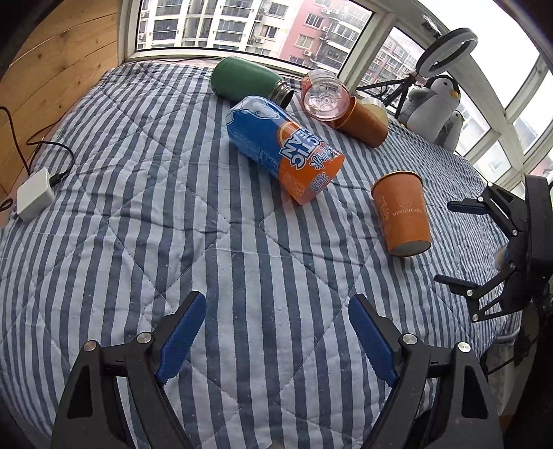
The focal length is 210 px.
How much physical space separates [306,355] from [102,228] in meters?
0.206

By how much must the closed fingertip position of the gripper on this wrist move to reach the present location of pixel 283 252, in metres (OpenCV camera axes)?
(0.006, -0.020, 0.056)

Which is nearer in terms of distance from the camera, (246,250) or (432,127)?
(246,250)

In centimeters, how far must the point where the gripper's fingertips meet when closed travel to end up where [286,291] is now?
4.2

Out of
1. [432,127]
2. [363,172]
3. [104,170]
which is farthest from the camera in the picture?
[432,127]

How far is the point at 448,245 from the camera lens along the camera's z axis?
0.973 ft

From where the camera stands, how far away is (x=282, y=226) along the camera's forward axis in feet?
0.654

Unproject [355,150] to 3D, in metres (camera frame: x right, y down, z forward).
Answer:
(0.131, -0.142, 0.320)

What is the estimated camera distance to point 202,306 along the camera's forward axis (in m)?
0.109

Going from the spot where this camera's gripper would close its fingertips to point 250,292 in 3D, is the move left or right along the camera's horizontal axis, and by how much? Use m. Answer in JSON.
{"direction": "left", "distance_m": 0.021}

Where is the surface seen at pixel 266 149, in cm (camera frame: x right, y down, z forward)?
(-1.1, -8.3, 19.2)

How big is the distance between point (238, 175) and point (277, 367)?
0.595 feet

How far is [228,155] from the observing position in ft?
0.734

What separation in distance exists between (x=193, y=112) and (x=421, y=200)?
316 mm

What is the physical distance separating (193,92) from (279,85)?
0.145 meters

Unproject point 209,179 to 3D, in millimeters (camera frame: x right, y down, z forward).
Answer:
(-67, -56, 199)

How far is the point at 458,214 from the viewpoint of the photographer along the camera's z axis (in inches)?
15.19

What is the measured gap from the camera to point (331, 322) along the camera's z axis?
0.558 feet

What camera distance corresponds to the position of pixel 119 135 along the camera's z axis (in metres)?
0.193

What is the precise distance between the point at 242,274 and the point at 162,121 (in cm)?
22.8

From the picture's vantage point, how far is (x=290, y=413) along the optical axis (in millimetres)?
123

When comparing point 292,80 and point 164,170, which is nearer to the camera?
point 164,170

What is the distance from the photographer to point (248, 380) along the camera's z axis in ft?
0.422

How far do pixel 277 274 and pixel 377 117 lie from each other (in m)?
0.333

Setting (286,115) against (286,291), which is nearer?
(286,291)

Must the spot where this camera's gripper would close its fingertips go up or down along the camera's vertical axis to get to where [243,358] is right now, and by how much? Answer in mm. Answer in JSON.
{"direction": "down", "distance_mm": 55}

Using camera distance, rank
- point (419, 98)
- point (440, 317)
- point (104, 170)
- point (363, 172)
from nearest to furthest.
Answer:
point (104, 170)
point (440, 317)
point (363, 172)
point (419, 98)
